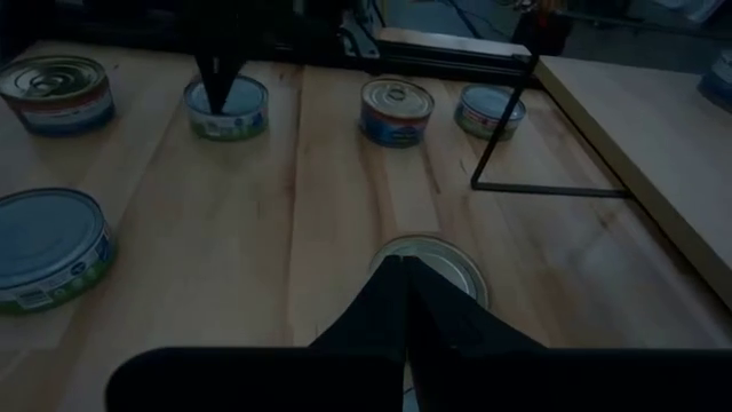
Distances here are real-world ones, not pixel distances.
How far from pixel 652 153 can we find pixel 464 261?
0.424 feet

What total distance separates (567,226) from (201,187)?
355mm

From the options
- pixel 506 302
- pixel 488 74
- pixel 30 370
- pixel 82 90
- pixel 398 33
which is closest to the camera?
pixel 30 370

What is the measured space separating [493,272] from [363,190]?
0.141 metres

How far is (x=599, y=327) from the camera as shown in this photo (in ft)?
0.965

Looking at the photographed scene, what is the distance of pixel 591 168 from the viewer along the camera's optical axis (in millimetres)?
449

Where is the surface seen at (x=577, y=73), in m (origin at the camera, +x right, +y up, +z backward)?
(0.155, 0.100, -0.274)

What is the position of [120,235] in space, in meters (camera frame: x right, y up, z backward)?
(-0.193, -0.021, -0.287)

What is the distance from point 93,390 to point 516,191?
386 millimetres

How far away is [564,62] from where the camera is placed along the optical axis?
0.286m

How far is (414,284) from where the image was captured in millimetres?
85

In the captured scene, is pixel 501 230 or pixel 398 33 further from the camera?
pixel 398 33

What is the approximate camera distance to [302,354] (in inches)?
1.37

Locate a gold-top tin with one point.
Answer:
(440, 266)

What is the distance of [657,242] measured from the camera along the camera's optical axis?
0.376m

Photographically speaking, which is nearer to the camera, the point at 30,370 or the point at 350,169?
the point at 30,370

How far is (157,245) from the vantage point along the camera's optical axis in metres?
0.285

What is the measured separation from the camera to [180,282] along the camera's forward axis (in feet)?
0.876
